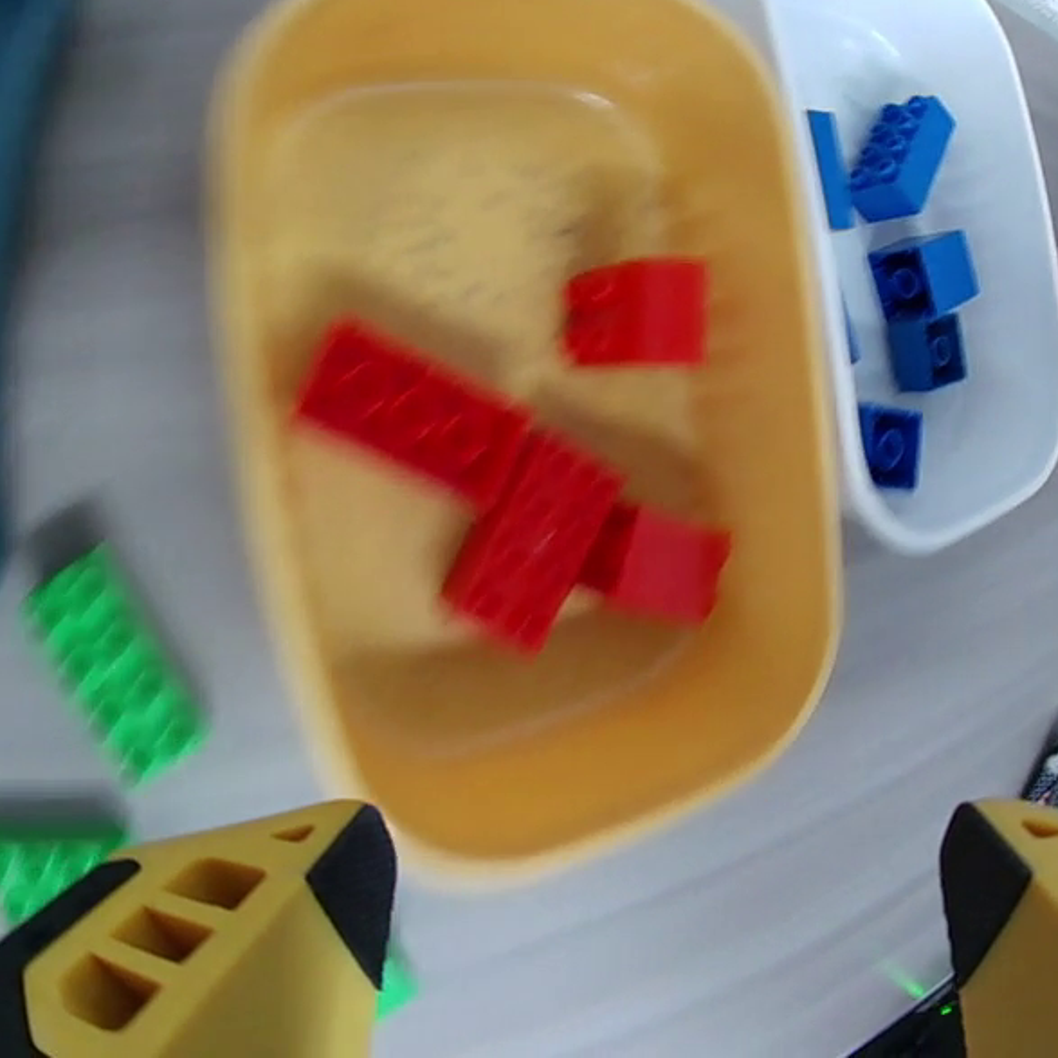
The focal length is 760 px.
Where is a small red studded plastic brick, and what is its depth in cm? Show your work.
Location: (518, 565)
Edges: (485, 627), (579, 449)
Span in the image = √((579 − 485)² + (627 − 449)²) = 201 px
Real span ≈ 6.0 cm
Depth = focal length × real span ÷ span in the image = 760 × 6.0 ÷ 201 = 22.7 cm
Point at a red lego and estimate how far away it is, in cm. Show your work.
Location: (377, 393)
Edges: (390, 459), (439, 364)
Span in the image = √((439 − 390)² + (459 − 364)²) = 107 px
Real span ≈ 2.9 cm
Depth = focal length × real span ÷ span in the image = 760 × 2.9 ÷ 107 = 20.6 cm
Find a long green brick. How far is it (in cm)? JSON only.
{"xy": [146, 721], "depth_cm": 16.9}
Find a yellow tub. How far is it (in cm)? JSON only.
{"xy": [447, 136], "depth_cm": 21.4}
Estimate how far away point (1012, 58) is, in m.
0.280
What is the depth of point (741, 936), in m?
0.328
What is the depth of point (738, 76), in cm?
20.3
